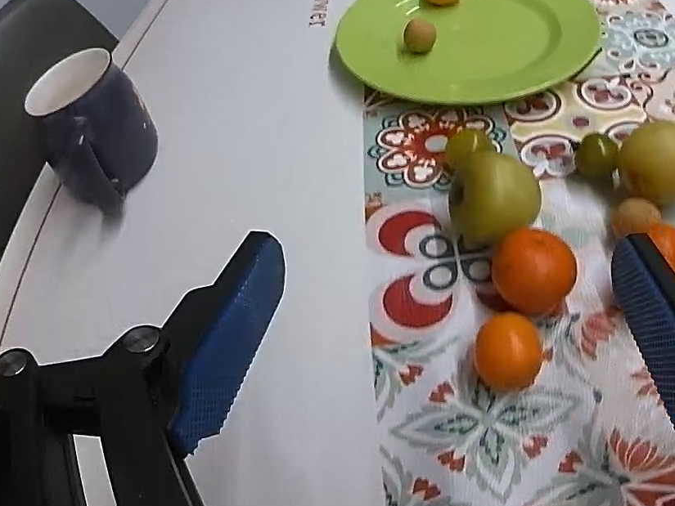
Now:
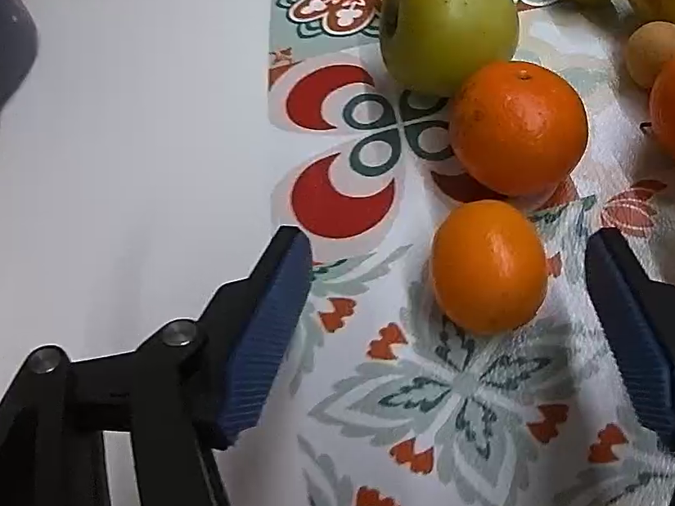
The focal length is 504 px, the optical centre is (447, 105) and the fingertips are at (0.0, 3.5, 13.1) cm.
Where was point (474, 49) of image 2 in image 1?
[510, 221]
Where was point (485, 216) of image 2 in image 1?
[508, 321]
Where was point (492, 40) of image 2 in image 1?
[523, 216]
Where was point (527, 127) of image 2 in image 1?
[538, 272]
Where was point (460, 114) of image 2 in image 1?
[497, 263]
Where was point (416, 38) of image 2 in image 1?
[474, 213]
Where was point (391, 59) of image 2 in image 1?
[455, 217]
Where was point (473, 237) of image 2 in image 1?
[500, 333]
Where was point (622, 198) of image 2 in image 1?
[597, 315]
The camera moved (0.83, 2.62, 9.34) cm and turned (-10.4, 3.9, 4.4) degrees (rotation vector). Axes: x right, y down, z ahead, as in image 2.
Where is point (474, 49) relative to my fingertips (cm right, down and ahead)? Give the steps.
Same point in image 1: (510, 221)
Lens distortion: small
With the camera's turn undone = (510, 221) rotated by (10.4, -3.9, -4.4) degrees = (479, 123)
Shift in y = 123 - 49 = 74 px
Pixels from centre = 123 - 105 = 18 px
Depth = (focal length * move down - pixels from centre * move ahead) / shift = (504 * 2.62 - 18 * 9.34) / 74 = (1320.48 - 168.12) / 74 = 1152.36 / 74 = 15.6 cm
Right of the camera = (x - centre x) * depth / focal length = (474 - 447) * 15.6 / 504 = 0.8 cm
Down from the camera = (y - centre y) * depth / focal length = (49 - 105) * 15.6 / 504 = -1.7 cm
Offset = (right, down, depth) - fingertips = (0.8, -1.7, 15.6) - (0.0, 3.5, 13.1) = (0.8, -5.2, 2.5) cm
Is that point where the fingertips would close? no
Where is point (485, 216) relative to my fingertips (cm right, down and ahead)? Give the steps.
Same point in image 1: (508, 321)
Lens distortion: too large to triangulate
Estimated depth ~ 12.3 cm
Right of the camera = (x - centre x) * depth / focal length = (485 - 447) * 12.3 / 504 = 0.9 cm
Down from the camera = (y - centre y) * depth / focal length = (216 - 105) * 12.3 / 504 = 2.7 cm
Offset = (right, down, depth) - fingertips = (0.9, 2.7, 12.3) - (0.0, 3.5, 13.1) = (0.9, -0.8, -0.8) cm
Is that point where the fingertips would close? yes
